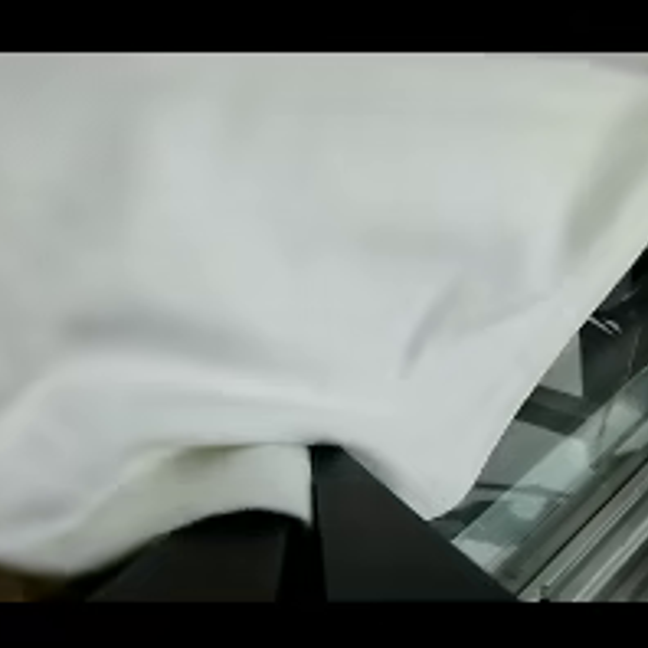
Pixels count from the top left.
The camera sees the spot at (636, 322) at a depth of 34.1 cm.
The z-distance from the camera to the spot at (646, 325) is 34.6 cm.
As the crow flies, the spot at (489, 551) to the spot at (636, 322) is 11.8 cm.
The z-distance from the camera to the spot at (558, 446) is 30.9 cm.
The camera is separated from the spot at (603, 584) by 38.6 cm.
